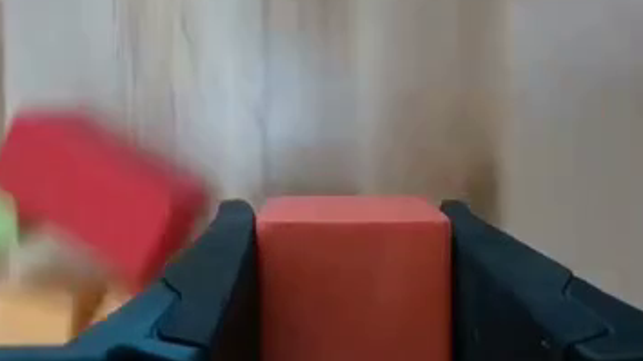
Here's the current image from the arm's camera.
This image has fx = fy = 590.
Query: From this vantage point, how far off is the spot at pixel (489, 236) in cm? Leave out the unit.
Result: 9.1
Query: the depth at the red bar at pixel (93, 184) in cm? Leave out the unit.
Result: 17.8
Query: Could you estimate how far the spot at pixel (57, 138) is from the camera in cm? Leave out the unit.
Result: 17.8
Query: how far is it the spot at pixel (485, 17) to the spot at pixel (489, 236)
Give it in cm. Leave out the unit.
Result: 11.4
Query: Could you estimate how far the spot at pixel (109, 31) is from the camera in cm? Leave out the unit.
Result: 19.9
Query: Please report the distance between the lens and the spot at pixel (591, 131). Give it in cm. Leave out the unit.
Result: 18.4
